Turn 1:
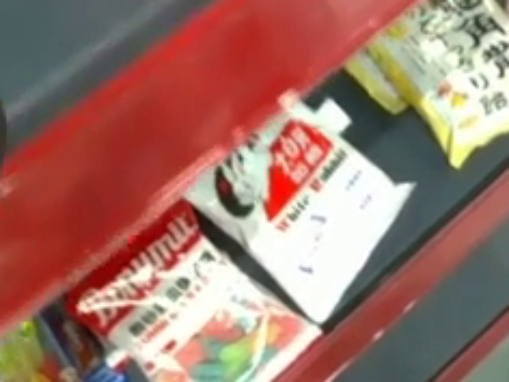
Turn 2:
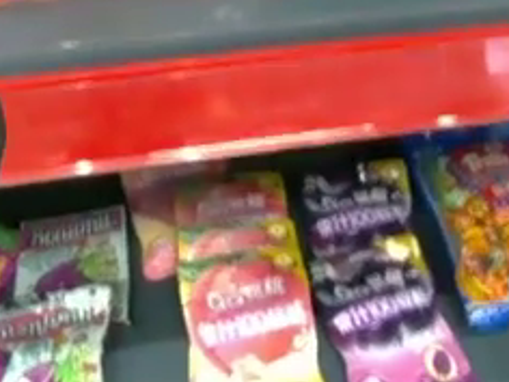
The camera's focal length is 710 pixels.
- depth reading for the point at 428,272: 68.2 centimetres
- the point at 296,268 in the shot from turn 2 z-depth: 64.9 centimetres
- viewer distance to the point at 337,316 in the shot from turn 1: 57.7 centimetres
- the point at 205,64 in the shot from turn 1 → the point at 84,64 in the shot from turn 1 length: 3.2 centimetres
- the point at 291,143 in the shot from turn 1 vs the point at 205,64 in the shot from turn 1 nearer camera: The point at 205,64 in the shot from turn 1
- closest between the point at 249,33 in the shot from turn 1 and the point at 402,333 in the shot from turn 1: The point at 249,33 in the shot from turn 1
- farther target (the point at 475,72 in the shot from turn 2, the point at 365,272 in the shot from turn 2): The point at 365,272 in the shot from turn 2
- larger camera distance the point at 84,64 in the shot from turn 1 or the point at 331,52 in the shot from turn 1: The point at 331,52 in the shot from turn 1
